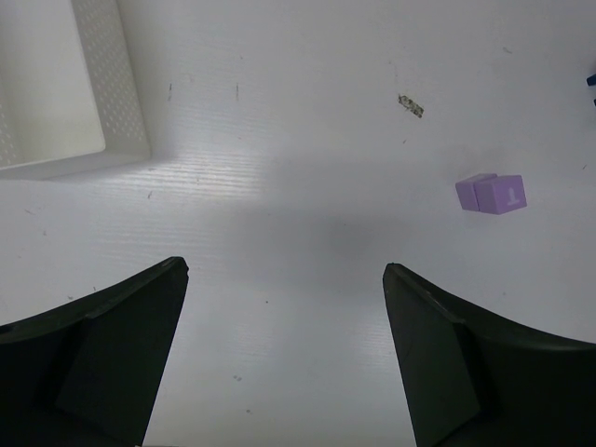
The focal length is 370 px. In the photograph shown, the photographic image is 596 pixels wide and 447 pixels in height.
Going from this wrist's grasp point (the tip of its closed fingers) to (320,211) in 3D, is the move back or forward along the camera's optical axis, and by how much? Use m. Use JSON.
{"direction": "forward", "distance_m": 0.226}

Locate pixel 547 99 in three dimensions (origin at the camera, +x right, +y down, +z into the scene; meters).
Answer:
(0.262, -0.134, 0.380)

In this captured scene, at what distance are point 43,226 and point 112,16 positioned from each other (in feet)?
0.685

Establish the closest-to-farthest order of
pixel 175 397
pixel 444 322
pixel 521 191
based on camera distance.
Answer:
pixel 444 322 < pixel 521 191 < pixel 175 397

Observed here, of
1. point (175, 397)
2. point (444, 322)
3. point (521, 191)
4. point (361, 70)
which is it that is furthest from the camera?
point (175, 397)

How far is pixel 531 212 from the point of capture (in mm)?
393

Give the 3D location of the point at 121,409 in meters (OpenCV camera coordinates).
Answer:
(-0.048, 0.049, 0.098)

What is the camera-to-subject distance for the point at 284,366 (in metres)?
0.392

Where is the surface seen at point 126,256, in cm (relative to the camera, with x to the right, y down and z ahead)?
(-17.3, 3.0, 36.6)

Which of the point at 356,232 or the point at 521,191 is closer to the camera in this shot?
the point at 521,191

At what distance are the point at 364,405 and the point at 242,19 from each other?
16.62 inches

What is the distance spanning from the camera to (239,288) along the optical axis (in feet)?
1.242

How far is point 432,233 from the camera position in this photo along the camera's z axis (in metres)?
0.388

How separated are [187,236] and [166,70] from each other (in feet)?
0.530

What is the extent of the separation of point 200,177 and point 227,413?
10.02 inches

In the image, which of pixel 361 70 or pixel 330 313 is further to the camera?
pixel 330 313

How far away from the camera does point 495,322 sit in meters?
0.084

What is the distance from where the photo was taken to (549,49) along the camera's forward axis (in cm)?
37.4

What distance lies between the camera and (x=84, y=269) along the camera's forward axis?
1.197 ft

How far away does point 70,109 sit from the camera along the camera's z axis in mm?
345

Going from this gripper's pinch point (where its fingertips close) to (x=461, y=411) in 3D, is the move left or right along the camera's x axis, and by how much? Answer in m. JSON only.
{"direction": "right", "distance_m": 0.042}

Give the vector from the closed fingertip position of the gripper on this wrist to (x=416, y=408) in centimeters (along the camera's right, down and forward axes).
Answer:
(4.2, 3.8, -4.1)

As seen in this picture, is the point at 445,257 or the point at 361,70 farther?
the point at 445,257

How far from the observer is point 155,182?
0.360 metres

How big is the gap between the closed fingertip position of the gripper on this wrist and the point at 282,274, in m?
0.233

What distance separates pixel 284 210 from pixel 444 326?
0.292 meters

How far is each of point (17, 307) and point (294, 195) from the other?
11.88 inches
